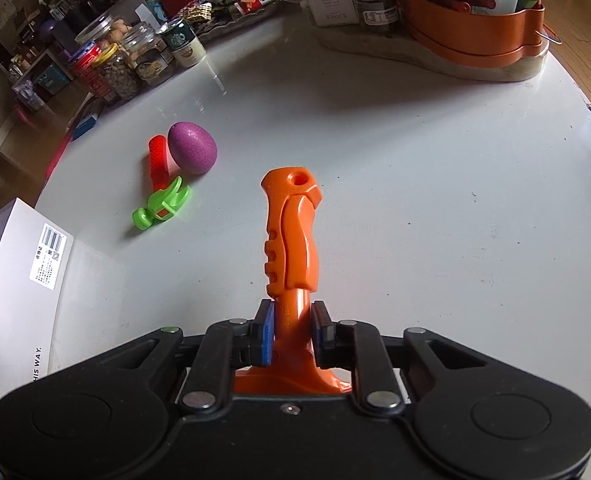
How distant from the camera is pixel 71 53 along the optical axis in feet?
5.955

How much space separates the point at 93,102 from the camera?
0.603 meters

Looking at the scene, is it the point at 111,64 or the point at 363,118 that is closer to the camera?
the point at 363,118

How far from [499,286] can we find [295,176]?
0.168m

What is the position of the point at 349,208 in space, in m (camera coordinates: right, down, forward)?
(0.046, -0.026, 0.263)

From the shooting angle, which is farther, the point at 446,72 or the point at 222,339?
the point at 446,72

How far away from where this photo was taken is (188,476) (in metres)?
0.037

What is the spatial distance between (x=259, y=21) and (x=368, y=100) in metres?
0.374

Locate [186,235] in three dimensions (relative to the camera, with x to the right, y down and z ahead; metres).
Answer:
(-0.112, -0.005, 0.311)

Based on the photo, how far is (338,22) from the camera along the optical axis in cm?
34.0

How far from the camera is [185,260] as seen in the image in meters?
0.297

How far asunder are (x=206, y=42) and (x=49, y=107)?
283.6cm

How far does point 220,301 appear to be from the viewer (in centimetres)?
26.4

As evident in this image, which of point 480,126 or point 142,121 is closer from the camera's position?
point 480,126

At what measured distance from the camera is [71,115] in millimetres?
1583

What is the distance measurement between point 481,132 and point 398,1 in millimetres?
187

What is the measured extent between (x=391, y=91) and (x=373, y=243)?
0.189 m

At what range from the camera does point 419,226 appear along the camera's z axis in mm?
236

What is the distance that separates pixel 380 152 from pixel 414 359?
9.27 inches

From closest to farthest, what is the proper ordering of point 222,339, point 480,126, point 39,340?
point 222,339 → point 480,126 → point 39,340

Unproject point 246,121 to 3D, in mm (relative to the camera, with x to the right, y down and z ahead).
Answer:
(-61, -145, 362)

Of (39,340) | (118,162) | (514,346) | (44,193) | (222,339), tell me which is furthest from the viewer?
(44,193)

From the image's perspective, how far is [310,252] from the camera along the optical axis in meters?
0.145
